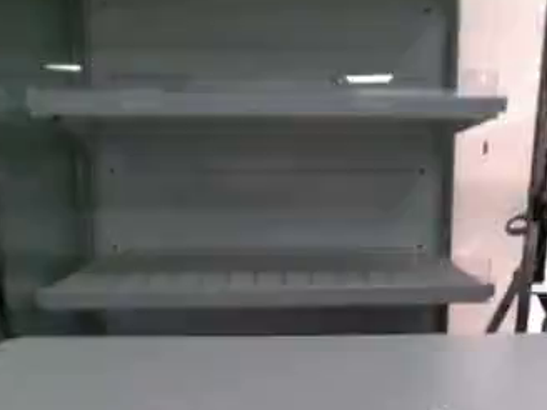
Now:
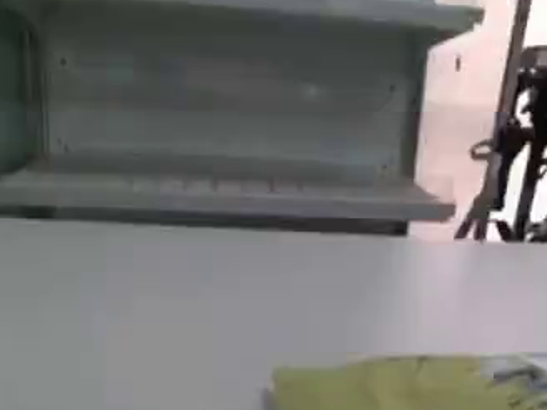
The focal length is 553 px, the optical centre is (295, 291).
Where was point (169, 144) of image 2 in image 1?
[210, 238]
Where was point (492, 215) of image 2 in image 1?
[534, 288]
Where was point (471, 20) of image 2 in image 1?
[494, 109]
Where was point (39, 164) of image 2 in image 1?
[90, 266]
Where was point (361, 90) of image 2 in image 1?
[392, 176]
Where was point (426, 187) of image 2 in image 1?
[463, 267]
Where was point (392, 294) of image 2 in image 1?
[434, 402]
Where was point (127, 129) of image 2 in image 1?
[171, 227]
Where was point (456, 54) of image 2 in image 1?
[482, 138]
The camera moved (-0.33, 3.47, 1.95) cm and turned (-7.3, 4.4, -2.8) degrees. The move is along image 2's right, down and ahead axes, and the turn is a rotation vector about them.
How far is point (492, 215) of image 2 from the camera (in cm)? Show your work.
In image 1: (534, 288)
Lens distortion: small
Corrected for the turn = (534, 288) rotated by (7.3, -4.4, 2.8) degrees = (488, 229)
Disparity in y = 229 - 215 = 14 px
Pixels from centre = 229 - 291 = -62 px
Depth = (focal length * move down - pixels from centre * move ahead) / disparity = (553 * 3.47 - (-62) * 1.95) / 14 = (1918.91 - (-120.9)) / 14 = 2039.81 / 14 = 145.7 cm
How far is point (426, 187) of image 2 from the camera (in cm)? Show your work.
In image 1: (463, 267)
Lens distortion: small
Corrected for the turn = (463, 267) rotated by (7.3, -4.4, 2.8) degrees = (422, 204)
Disparity in y = 204 - 187 = 17 px
Pixels from centre = 204 - 291 = -87 px
Depth = (focal length * move down - pixels from centre * move ahead) / disparity = (553 * 3.47 - (-87) * 1.95) / 17 = (1918.91 - (-169.65)) / 17 = 2088.56 / 17 = 122.9 cm
